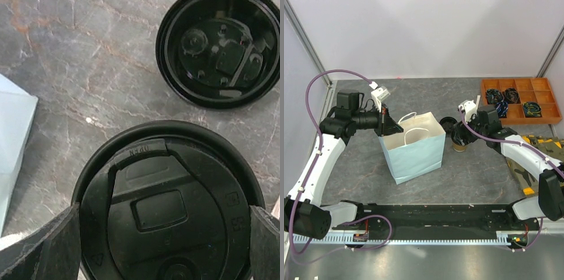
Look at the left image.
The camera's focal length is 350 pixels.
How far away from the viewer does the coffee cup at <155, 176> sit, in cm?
14.6 cm

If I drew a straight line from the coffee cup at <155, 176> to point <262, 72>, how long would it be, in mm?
144 mm

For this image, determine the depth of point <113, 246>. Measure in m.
0.146 m

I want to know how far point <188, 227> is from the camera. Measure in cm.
14.2 cm

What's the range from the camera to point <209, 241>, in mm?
141 mm

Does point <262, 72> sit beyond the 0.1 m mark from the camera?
yes

